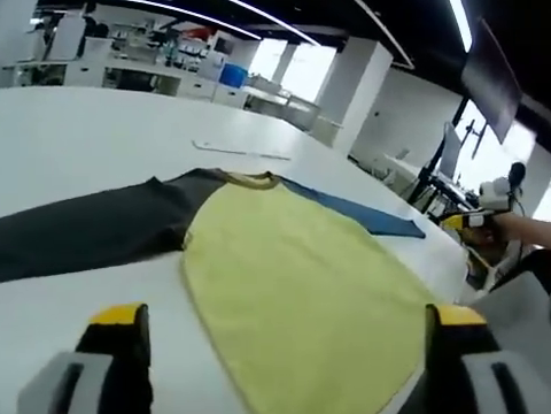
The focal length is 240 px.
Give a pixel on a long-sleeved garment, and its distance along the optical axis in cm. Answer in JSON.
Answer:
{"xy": [296, 293], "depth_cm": 25.8}

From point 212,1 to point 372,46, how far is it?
4.061 metres

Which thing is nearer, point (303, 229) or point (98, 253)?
point (98, 253)

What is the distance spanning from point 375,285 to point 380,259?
8.4 cm

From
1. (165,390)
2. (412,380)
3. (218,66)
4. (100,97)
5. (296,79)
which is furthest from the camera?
(296,79)

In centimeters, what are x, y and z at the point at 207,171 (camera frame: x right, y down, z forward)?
(-11.9, -6.1, 40.8)

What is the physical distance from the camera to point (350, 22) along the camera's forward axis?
11.415 feet

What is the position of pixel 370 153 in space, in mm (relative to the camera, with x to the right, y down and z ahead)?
(2117, -1198, 5042)

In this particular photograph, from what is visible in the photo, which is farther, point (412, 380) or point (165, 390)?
point (412, 380)

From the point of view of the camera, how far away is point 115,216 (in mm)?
243

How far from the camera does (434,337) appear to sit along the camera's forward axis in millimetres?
74

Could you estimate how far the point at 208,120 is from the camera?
0.774 meters

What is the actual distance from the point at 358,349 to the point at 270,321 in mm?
101

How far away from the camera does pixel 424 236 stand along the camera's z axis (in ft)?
1.931

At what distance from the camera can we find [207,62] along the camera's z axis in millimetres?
2748

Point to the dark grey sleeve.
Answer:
(67, 238)

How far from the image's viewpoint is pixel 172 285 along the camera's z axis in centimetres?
20.7

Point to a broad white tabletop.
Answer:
[45,154]

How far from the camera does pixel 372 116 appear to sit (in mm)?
4908

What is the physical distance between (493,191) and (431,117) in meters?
4.929
